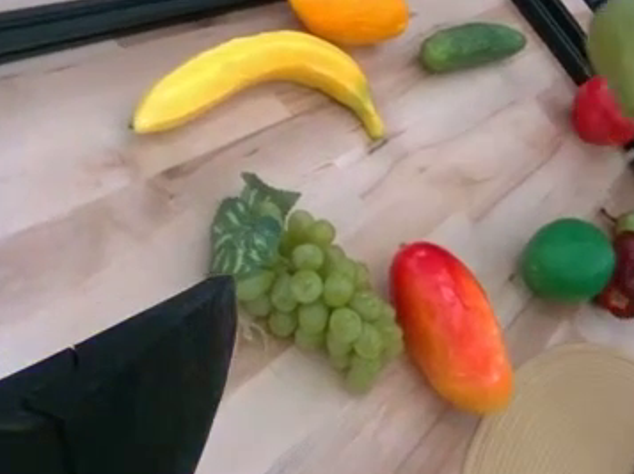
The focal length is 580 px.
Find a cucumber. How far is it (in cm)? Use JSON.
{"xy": [469, 45], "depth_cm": 55.6}
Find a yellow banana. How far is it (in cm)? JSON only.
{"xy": [292, 55], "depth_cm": 41.3}
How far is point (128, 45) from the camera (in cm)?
37.8
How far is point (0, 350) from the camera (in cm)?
26.4
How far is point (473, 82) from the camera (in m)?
0.591
